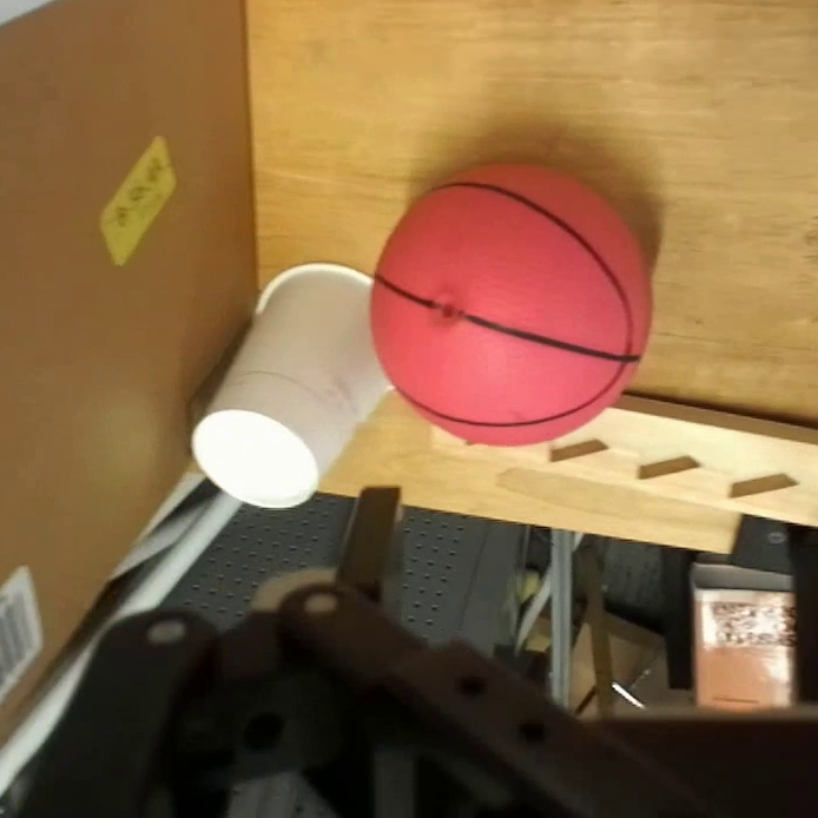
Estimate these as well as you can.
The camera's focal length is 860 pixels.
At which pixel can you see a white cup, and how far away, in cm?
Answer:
(x=291, y=383), 39.5 centimeters
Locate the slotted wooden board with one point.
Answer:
(x=704, y=459)
